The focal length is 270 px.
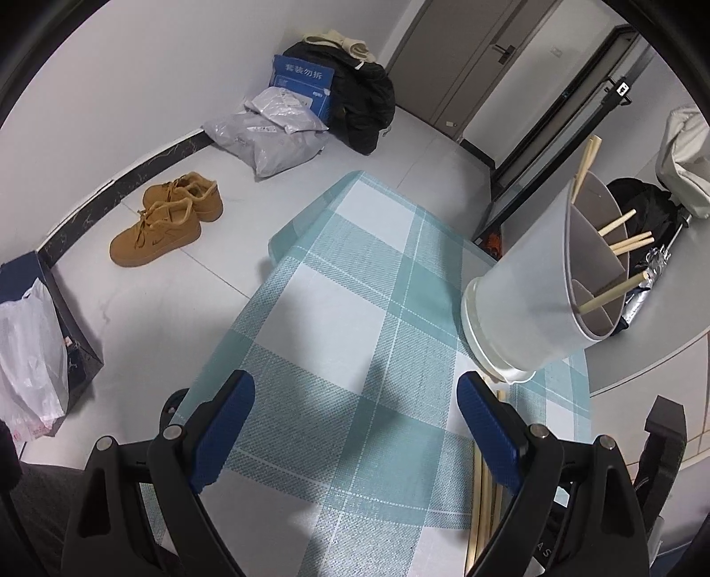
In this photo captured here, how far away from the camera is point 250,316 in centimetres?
15.9

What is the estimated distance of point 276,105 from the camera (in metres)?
0.81

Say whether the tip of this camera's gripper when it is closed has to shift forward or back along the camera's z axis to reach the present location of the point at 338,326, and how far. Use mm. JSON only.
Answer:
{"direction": "forward", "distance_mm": 51}

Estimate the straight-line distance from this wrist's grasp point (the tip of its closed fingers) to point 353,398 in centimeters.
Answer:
3.8

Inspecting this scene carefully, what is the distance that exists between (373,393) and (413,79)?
2.47m

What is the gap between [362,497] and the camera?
0.424ft

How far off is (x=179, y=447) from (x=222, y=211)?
2.527 ft

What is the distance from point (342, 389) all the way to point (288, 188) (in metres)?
0.84

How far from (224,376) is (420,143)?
73.33 inches

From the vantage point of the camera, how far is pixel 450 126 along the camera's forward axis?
1867mm

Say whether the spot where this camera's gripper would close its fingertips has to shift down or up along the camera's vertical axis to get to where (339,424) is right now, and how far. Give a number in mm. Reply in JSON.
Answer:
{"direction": "down", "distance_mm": 37}

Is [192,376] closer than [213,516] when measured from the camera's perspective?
No

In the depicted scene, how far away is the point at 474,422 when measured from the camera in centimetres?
8.7

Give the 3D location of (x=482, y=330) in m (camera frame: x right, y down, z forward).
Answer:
(0.104, 0.023, 0.206)

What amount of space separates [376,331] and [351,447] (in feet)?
0.27

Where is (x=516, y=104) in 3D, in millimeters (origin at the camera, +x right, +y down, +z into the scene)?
(1277, -1560, 1442)

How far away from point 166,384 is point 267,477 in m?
0.47

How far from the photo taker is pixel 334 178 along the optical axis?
3.165ft

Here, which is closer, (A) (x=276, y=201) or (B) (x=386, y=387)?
(B) (x=386, y=387)

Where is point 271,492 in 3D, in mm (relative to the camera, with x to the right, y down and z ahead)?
(-44, 100, 113)

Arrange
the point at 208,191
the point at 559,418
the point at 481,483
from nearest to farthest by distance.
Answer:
the point at 481,483, the point at 559,418, the point at 208,191

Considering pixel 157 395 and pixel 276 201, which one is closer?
pixel 157 395

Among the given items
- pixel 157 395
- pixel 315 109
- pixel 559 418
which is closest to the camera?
pixel 559 418

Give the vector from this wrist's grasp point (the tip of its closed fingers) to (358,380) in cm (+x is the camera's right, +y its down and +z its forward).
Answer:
(0.3, 1.4, 3.8)

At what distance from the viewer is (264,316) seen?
0.534 ft

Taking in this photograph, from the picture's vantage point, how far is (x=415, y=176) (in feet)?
4.05

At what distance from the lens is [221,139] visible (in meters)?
0.76
